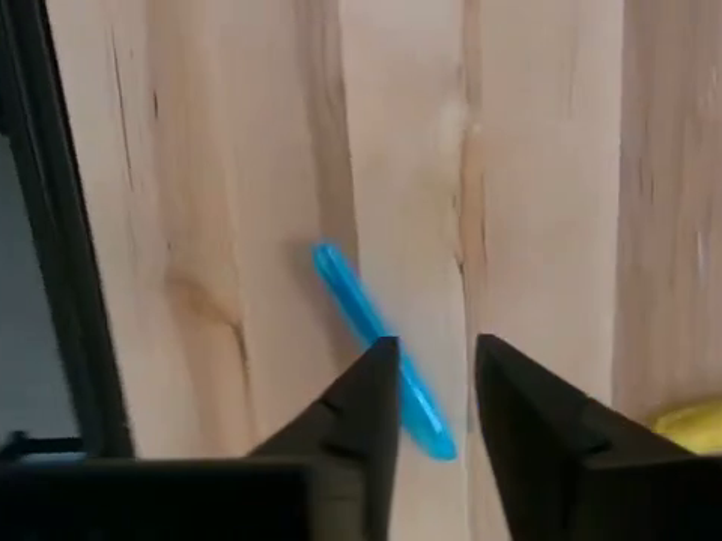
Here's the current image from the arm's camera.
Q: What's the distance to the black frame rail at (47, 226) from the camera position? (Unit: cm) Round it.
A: 18 centimeters.
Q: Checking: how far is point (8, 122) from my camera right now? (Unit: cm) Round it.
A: 17 centimeters.
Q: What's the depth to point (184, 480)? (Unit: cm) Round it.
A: 4 centimeters.
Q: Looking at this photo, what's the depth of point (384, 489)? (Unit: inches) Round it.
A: 3 inches.
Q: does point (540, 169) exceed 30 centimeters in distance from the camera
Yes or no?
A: No.
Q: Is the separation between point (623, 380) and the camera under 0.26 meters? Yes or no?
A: Yes.
